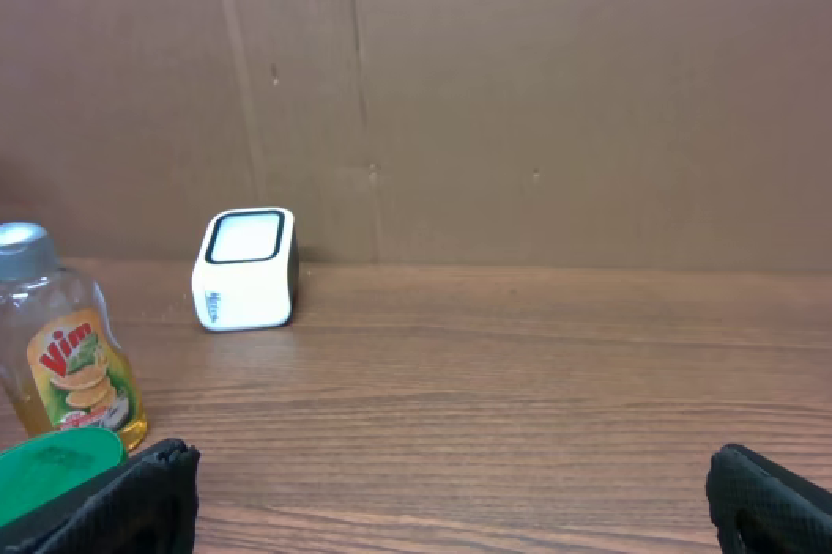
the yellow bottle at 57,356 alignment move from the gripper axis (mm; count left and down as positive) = [246, 96]
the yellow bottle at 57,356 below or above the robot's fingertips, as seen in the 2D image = above
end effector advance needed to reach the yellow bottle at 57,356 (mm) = 184
